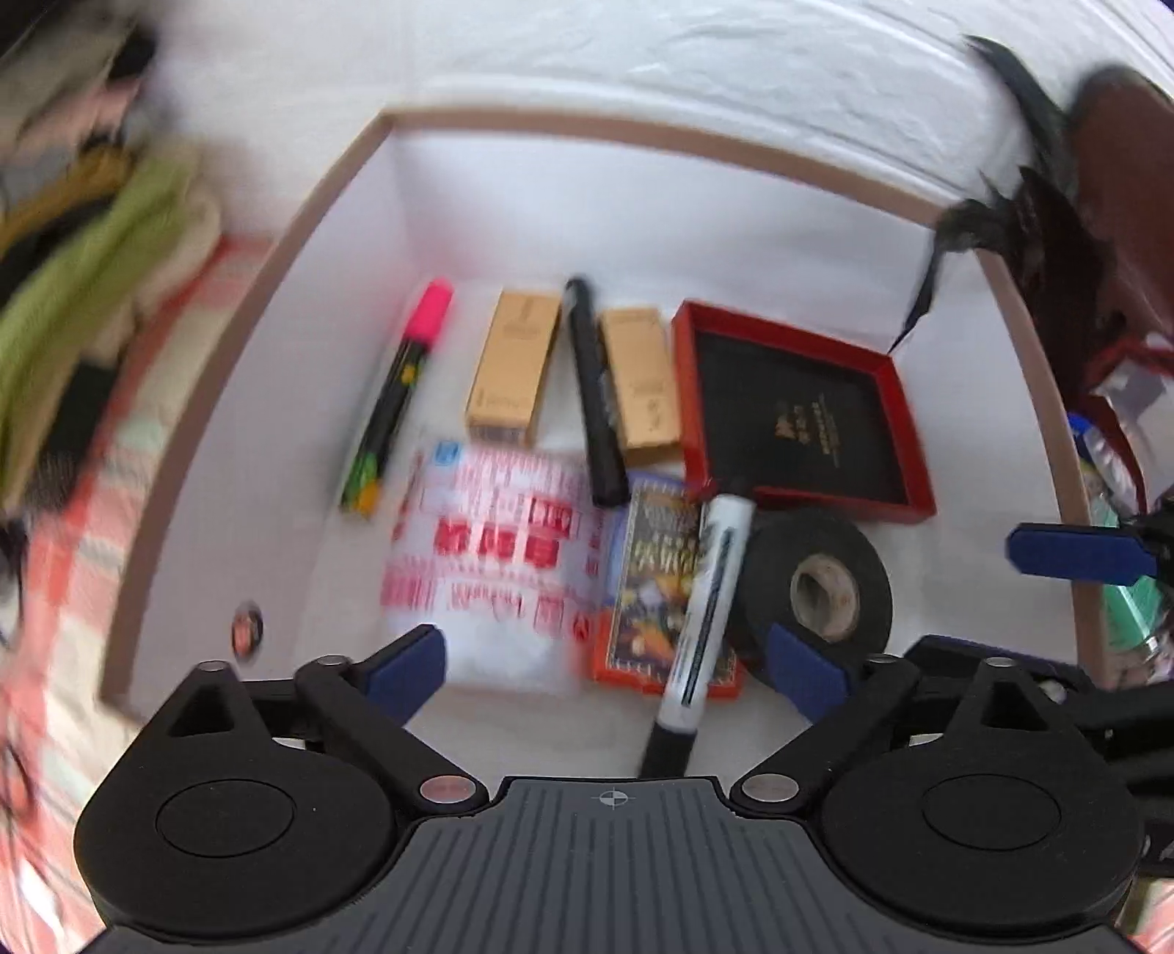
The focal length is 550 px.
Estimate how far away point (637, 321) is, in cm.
26.7
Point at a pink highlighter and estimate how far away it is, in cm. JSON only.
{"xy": [365, 481], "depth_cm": 23.1}
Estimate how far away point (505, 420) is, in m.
0.239
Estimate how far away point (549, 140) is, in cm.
21.0
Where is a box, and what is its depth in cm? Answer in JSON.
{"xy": [511, 372], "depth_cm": 24.9}
